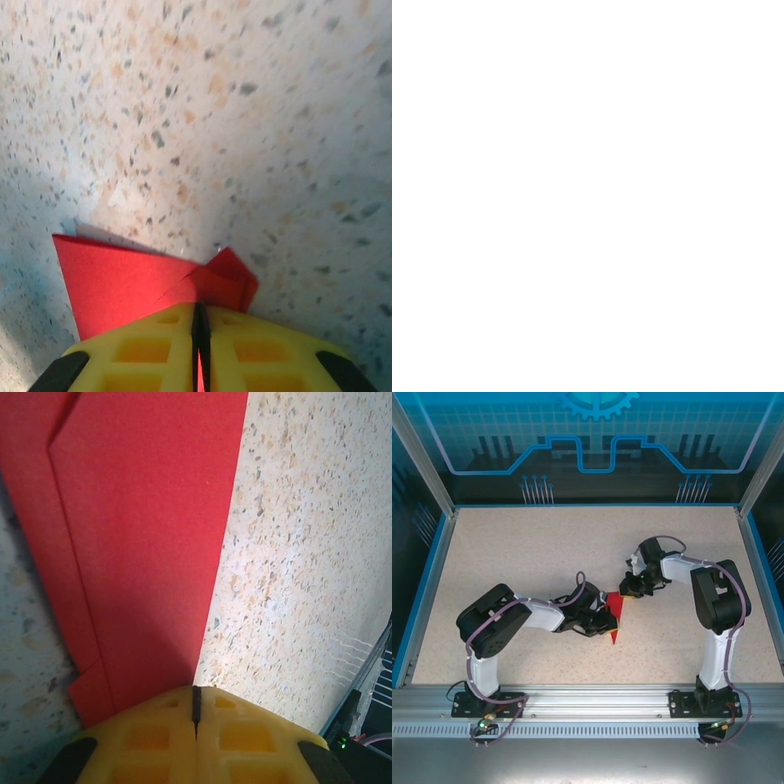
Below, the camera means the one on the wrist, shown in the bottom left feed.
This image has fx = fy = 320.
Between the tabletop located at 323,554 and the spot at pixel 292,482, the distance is 5.9 cm.
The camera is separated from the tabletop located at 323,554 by 15.6 cm.
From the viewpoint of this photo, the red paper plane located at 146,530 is 6.3 cm away.
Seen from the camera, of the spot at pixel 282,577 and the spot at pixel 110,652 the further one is the spot at pixel 282,577.
